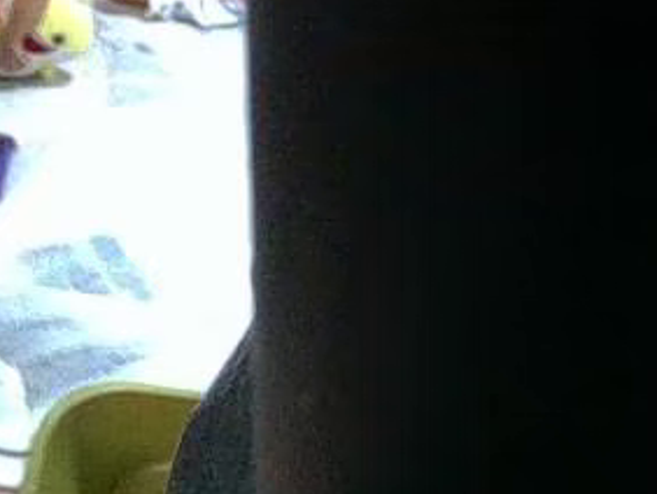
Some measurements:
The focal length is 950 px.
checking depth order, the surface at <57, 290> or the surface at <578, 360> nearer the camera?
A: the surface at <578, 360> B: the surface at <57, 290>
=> A
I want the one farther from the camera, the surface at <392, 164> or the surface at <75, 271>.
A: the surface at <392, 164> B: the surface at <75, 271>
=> B
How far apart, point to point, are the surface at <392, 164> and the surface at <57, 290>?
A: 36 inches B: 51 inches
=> B
